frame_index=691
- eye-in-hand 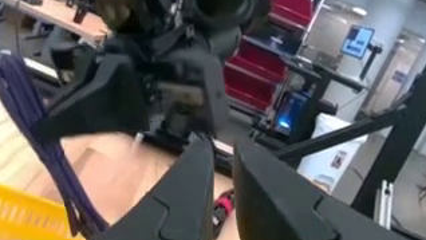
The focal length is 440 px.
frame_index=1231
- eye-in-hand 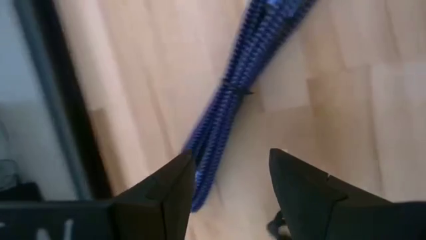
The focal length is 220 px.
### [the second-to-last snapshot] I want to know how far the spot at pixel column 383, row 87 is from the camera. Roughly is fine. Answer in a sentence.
The camera's distance to the spot at pixel column 383, row 87 comes out to 4487 mm.

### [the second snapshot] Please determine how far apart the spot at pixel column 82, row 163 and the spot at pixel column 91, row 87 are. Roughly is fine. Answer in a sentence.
The segment joining the spot at pixel column 82, row 163 and the spot at pixel column 91, row 87 has a length of 58 mm.

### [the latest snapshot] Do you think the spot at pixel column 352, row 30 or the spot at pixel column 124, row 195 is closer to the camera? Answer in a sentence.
The nearer to the camera, of the spot at pixel column 352, row 30 and the spot at pixel column 124, row 195, is the spot at pixel column 124, row 195.

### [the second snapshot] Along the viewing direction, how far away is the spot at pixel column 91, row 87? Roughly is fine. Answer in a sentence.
The camera is separated from the spot at pixel column 91, row 87 by 163 mm.

